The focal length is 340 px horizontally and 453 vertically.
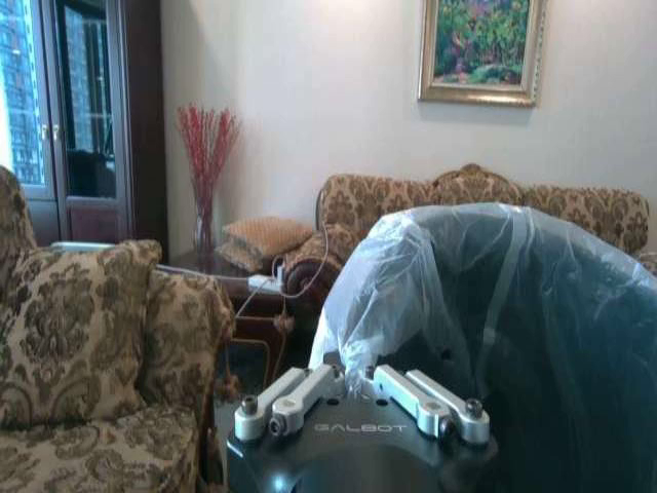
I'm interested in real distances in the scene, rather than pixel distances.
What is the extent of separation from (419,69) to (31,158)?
249.5cm

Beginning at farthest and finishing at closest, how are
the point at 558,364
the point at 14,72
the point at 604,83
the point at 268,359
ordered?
the point at 604,83 > the point at 14,72 > the point at 268,359 > the point at 558,364

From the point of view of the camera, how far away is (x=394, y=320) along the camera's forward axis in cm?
22.1

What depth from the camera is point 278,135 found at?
2339mm

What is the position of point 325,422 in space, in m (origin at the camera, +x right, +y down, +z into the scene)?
(-0.004, 0.062, 0.158)

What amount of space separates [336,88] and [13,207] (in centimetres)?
177.6

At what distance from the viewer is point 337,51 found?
2.280m

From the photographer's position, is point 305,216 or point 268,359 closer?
point 268,359

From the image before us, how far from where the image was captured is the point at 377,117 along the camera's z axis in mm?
2314

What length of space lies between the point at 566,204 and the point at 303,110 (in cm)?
174.1

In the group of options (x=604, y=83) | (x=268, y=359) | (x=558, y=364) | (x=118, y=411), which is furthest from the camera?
(x=604, y=83)

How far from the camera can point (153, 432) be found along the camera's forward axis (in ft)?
2.722

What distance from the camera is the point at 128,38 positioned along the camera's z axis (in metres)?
1.954

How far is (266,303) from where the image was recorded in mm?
1590

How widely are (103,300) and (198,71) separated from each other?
69.62 inches

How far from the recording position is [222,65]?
2.313 metres

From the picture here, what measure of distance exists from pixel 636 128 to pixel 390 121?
1.673 meters

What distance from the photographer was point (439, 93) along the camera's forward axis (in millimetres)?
2284

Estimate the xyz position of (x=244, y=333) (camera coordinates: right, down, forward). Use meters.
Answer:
(-0.428, 0.300, 1.596)

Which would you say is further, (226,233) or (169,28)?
(169,28)

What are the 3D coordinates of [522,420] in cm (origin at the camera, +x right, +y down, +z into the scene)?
(15.6, 10.7, 27.6)

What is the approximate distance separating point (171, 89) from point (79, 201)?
81.3cm

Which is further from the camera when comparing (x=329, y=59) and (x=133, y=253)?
(x=329, y=59)
